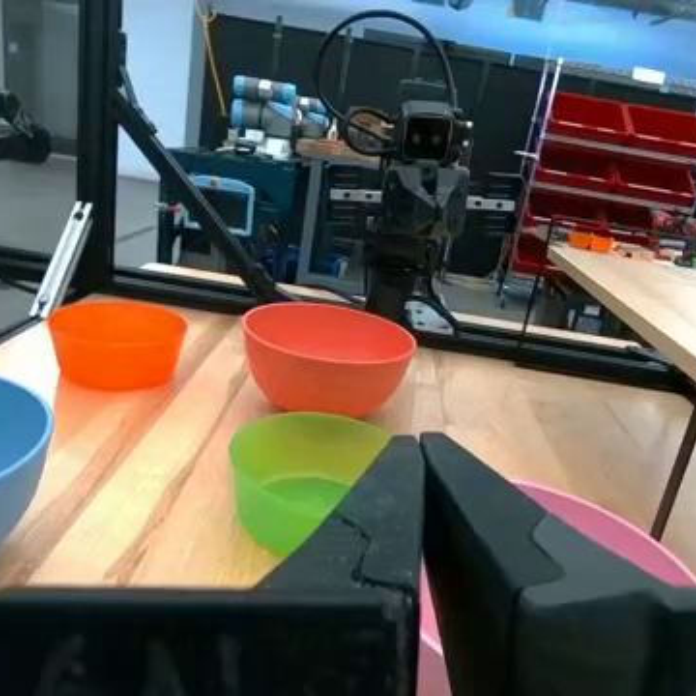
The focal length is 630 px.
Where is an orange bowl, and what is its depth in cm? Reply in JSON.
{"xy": [308, 366], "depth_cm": 45.9}
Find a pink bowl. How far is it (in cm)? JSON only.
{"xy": [666, 563], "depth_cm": 27.4}
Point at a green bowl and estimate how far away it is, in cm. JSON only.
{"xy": [300, 453], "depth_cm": 42.8}
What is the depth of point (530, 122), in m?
3.77
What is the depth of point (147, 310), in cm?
58.6
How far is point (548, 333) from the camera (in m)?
0.84
